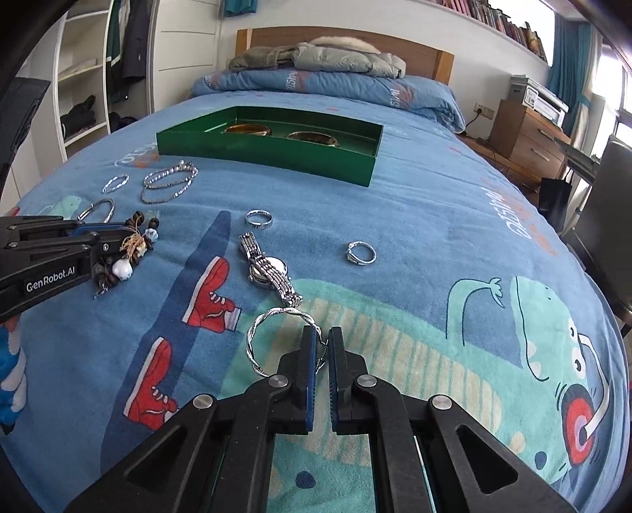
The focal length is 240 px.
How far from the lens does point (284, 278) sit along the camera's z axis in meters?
0.137

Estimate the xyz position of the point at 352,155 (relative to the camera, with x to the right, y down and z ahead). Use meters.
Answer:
(0.030, -0.113, 0.222)

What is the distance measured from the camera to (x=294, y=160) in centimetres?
24.0

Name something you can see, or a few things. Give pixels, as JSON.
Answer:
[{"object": "twisted bangle", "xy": [273, 336]}]

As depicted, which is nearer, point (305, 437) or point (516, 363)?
point (305, 437)

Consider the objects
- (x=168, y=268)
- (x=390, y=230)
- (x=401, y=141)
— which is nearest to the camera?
(x=168, y=268)

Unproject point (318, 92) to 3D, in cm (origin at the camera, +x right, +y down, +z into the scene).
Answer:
(-2.1, -91.3, 101.4)

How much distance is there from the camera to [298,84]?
99.9cm

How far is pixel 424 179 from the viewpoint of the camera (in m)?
0.287

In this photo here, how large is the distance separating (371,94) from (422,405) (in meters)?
1.342

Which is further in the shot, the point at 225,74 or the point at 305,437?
the point at 225,74

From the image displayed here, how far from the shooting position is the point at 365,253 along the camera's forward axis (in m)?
0.166

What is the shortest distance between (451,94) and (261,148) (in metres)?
1.542

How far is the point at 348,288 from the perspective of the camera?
144 mm

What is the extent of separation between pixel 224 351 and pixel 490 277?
0.639ft

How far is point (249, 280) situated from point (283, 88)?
132.3 cm

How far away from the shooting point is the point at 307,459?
0.263 feet

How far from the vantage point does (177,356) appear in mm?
102
